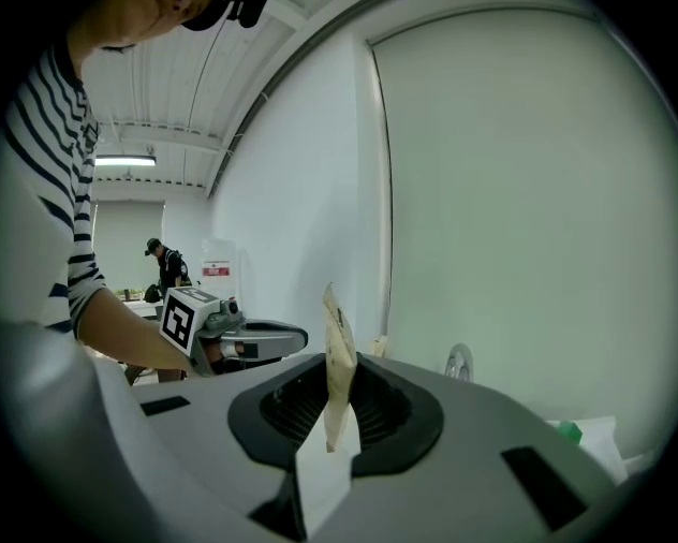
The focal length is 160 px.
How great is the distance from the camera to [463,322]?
371mm

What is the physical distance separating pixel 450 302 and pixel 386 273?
21.6 cm

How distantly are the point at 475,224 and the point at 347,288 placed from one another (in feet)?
1.299

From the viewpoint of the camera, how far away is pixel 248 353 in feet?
0.542

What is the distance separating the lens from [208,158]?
6.242ft

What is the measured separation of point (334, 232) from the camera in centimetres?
47.0

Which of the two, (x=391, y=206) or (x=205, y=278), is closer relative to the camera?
(x=391, y=206)

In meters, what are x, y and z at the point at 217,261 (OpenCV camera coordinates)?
(-0.815, -0.069, 0.939)

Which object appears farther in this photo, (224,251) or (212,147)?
(212,147)

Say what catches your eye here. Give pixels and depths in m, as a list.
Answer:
- flat tan packet [339,332]: 0.086 m

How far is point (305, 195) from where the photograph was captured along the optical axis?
0.567 m

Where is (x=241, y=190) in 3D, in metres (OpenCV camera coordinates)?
(-0.835, -0.698, 1.192)

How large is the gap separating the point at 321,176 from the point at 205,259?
950 millimetres

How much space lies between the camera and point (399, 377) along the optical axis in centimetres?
6.8

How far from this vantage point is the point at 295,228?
60.8 centimetres

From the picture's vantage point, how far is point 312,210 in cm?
53.8

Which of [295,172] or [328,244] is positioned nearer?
[328,244]

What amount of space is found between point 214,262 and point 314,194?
87.0cm
